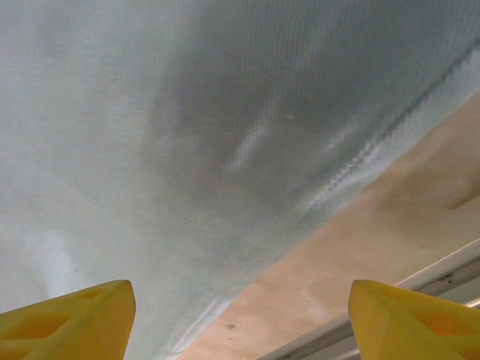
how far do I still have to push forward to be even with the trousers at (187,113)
about 3 cm

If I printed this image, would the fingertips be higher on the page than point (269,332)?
yes

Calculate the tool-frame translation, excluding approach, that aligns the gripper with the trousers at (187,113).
left by 2 cm, then up by 5 cm

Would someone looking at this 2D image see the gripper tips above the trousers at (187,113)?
no

